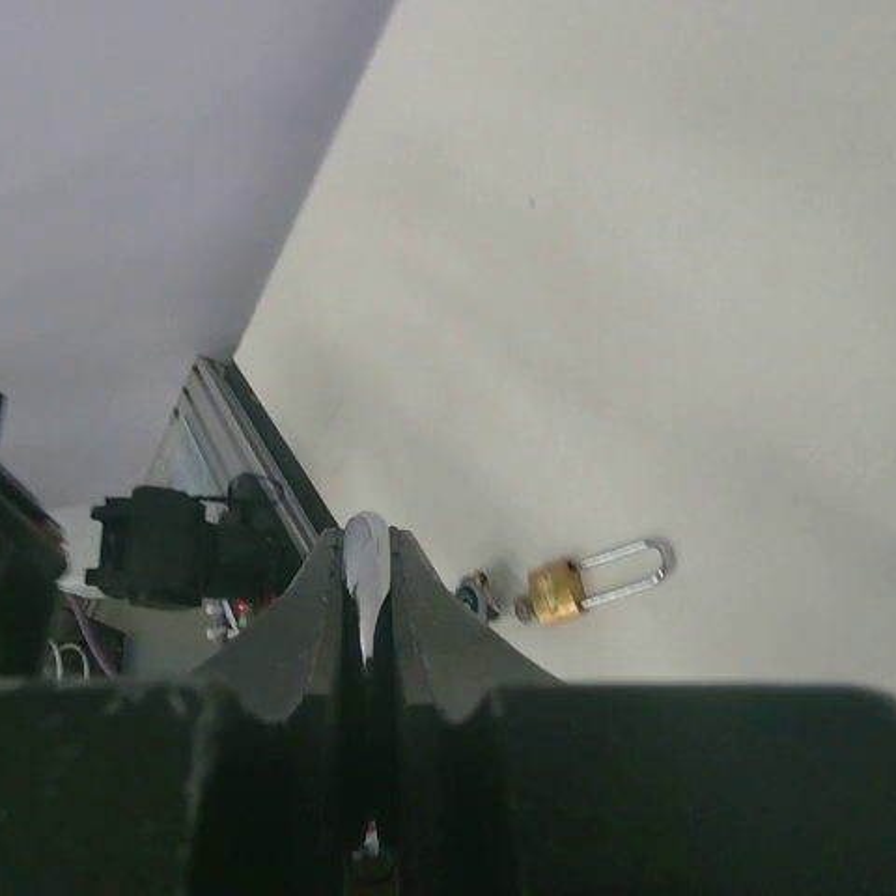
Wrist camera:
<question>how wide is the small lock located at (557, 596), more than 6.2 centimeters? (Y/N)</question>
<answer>N</answer>
